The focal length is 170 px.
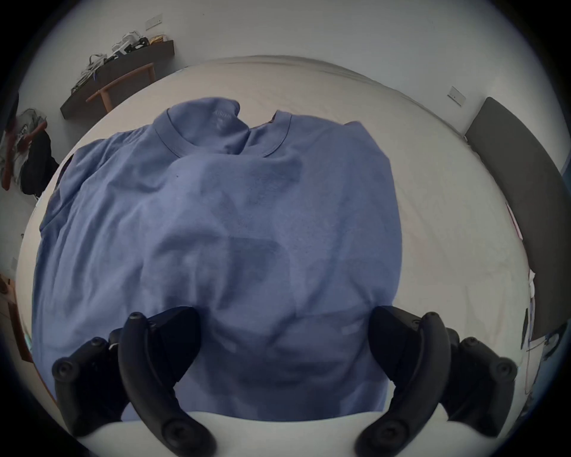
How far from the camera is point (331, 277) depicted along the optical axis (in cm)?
12.7

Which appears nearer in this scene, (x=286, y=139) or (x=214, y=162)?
(x=214, y=162)

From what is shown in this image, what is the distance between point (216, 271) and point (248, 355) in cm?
6.7

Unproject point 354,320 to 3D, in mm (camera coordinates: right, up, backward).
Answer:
(54, -72, -113)

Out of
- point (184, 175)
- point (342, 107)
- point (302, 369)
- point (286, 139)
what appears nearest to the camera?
point (302, 369)

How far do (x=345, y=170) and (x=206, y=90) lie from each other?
0.349 m

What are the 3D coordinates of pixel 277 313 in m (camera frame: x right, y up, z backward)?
(-0.006, -0.060, -0.111)

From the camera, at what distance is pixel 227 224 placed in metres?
0.132

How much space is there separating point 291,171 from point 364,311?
145 mm

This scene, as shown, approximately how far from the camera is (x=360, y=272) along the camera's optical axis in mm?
130

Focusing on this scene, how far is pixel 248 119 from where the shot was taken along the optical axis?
19.1cm

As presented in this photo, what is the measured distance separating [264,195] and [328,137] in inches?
4.81

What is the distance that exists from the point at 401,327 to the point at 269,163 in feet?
0.561

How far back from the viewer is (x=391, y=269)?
136 millimetres

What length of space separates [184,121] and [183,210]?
0.132 m

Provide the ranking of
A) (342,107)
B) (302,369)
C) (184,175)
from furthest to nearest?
(342,107) > (184,175) > (302,369)

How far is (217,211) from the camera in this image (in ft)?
0.434

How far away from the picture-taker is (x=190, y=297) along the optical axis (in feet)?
0.357

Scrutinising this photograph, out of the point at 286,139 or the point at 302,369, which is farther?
the point at 286,139

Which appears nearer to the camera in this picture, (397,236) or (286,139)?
(397,236)

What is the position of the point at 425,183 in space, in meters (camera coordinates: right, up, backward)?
(0.198, 0.066, -0.181)

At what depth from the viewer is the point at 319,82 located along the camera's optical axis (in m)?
0.361

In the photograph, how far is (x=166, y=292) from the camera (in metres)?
0.105
